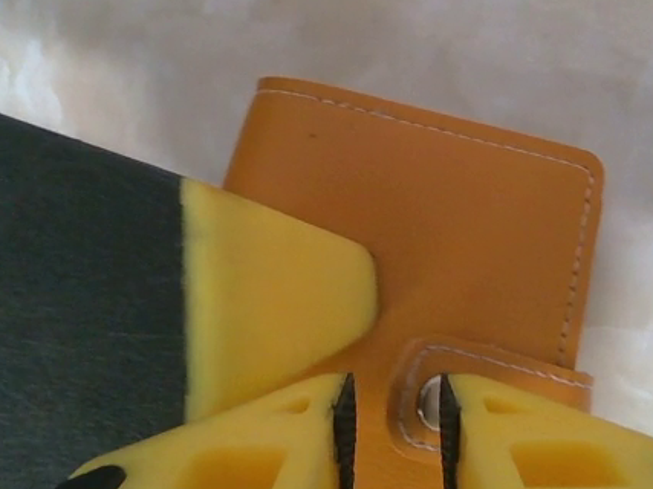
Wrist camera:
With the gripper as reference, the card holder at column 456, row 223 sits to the right.
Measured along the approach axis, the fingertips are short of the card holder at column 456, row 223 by 1.1in.
